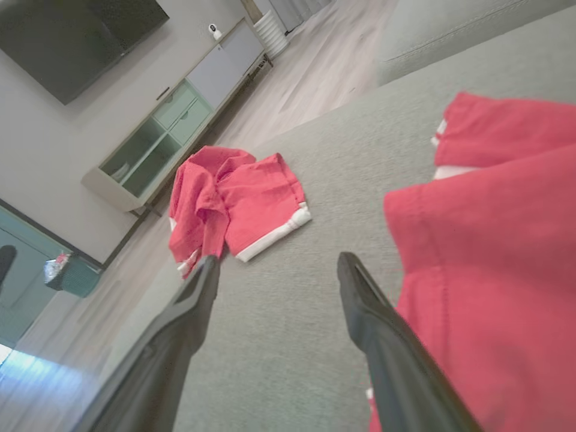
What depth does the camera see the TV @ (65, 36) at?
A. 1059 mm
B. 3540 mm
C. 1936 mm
C.
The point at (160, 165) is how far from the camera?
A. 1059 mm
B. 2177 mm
B.
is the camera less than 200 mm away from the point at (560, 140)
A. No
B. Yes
B.
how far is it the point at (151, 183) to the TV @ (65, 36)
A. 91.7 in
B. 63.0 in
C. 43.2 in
C.
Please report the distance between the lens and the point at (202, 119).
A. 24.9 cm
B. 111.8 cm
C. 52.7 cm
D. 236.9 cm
D.
